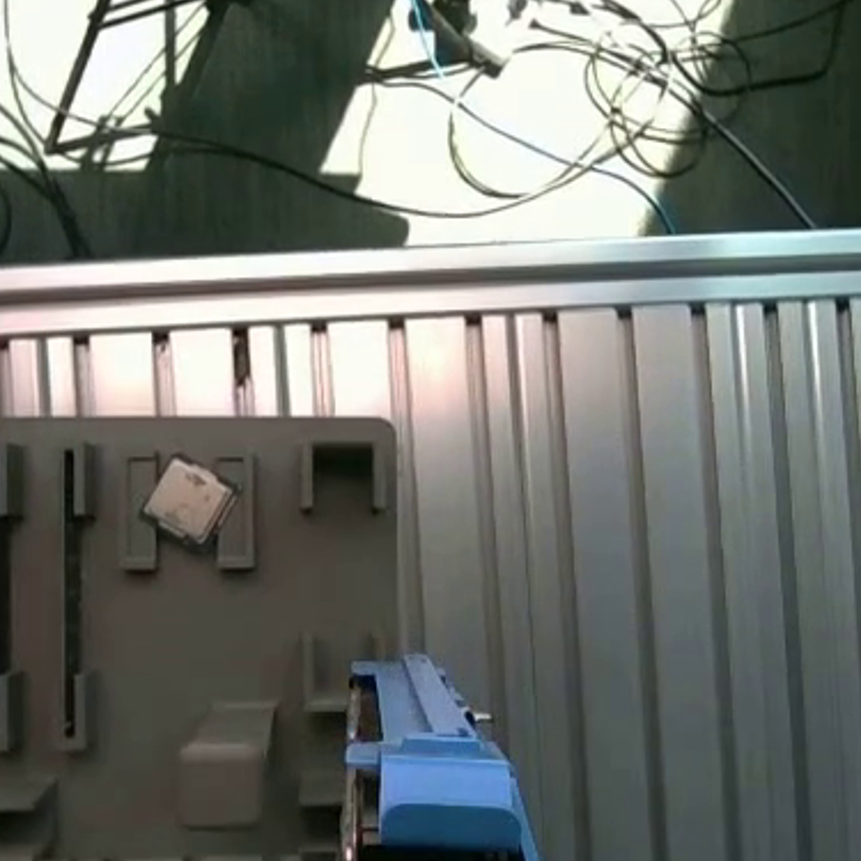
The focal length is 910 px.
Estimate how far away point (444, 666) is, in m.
0.466
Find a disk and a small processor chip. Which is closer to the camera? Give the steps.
Disk: pixel (441, 841), depth ~ 11.6 cm
Small processor chip: pixel (191, 499), depth ~ 43.9 cm
Depths: 11.6 < 43.9
Closer to the camera: disk
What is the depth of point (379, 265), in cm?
46.6
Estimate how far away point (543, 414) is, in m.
0.472
